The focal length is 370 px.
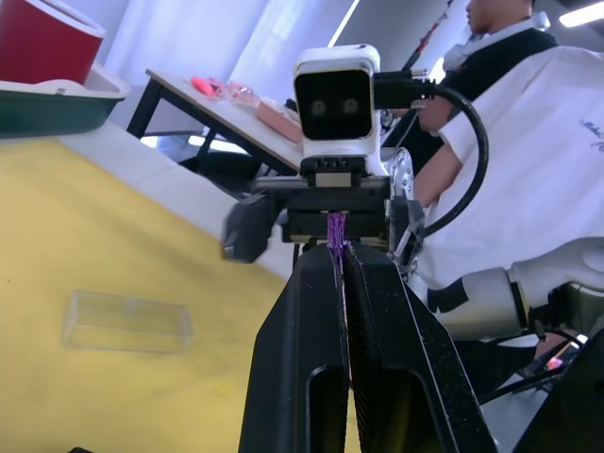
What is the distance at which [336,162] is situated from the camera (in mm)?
204

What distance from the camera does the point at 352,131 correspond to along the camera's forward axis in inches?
8.25

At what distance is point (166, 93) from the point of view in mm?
1116

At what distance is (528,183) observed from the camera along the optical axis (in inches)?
27.43

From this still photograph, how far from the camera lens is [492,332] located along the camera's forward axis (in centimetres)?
34.3

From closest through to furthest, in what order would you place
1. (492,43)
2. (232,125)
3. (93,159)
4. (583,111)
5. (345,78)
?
(345,78) < (93,159) < (583,111) < (492,43) < (232,125)

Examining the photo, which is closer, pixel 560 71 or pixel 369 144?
pixel 369 144

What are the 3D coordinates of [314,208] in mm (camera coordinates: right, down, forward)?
(8, -9, 213)

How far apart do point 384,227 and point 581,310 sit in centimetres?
21.0

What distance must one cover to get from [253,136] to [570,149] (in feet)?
2.550

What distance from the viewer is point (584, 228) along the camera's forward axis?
644 mm

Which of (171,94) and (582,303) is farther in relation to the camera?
(171,94)

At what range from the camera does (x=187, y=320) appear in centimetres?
33.5

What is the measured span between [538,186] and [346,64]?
25.97 inches

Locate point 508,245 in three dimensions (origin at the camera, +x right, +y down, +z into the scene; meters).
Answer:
(0.388, 0.043, 0.684)

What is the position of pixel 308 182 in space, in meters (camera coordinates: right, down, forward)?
(0.004, -0.023, 0.211)

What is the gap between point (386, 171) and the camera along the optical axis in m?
0.216

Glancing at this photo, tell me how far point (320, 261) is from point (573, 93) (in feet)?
2.810

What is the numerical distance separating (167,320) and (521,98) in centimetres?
79.3

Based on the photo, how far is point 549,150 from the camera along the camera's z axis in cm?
69.5

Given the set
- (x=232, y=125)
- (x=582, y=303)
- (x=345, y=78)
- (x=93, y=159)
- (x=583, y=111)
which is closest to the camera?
(x=345, y=78)

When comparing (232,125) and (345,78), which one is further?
(232,125)

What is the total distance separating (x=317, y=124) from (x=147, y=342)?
0.704ft
